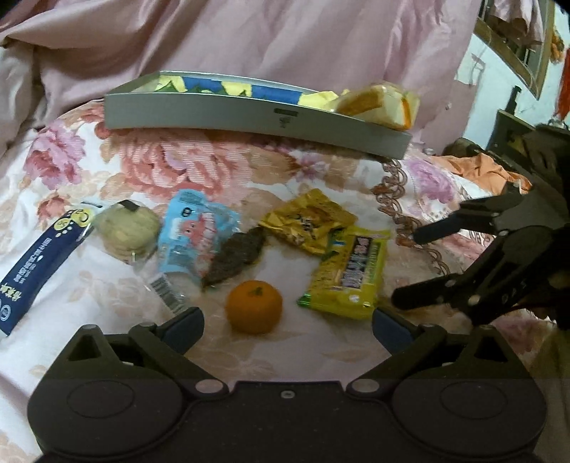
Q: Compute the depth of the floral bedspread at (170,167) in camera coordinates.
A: Around 25.6 cm
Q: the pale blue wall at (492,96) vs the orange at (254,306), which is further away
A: The pale blue wall
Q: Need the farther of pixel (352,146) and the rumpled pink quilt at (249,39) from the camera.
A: The rumpled pink quilt at (249,39)
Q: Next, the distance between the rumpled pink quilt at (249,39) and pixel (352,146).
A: Around 38.6 cm
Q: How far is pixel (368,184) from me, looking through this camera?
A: Around 31.6 cm
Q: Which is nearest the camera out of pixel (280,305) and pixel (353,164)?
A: Pixel (280,305)
